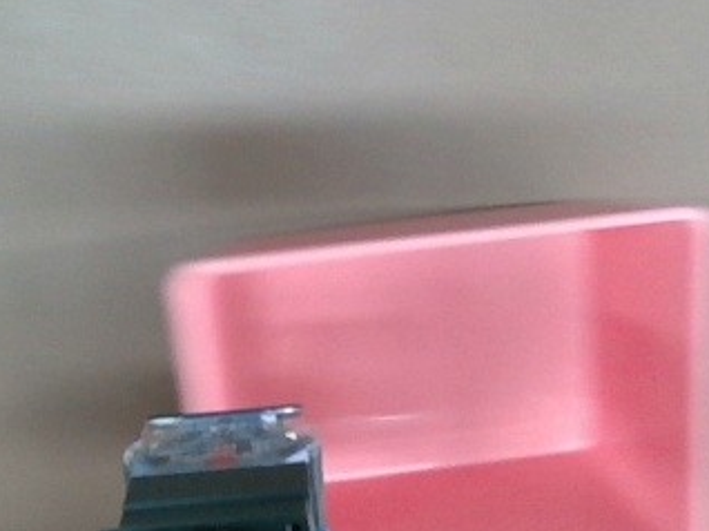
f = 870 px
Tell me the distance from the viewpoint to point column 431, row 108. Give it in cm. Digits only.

29.7

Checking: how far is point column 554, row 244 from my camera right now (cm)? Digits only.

30.9

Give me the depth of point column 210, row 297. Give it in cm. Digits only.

29.3

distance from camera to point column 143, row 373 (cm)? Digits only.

30.1

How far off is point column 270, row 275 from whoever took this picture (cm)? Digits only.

29.7

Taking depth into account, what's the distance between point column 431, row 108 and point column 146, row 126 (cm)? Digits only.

9.6

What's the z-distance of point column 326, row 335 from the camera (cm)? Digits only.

30.5

